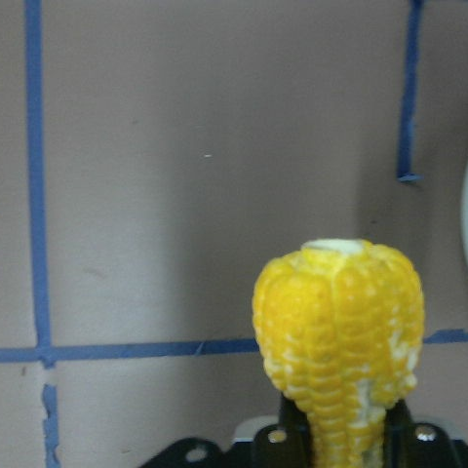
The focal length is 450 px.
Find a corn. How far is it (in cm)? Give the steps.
Location: (339, 314)
Edges: (261, 353), (418, 353)
Apparent size = 418 - 261 = 157 px
Actual size ~ 4.9 cm
Distance from the camera = focal length * actual size / apparent size = 450 * 4.9 / 157 = 14.0 cm
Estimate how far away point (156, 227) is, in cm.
30.9
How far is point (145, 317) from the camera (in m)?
0.32
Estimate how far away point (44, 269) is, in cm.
30.5
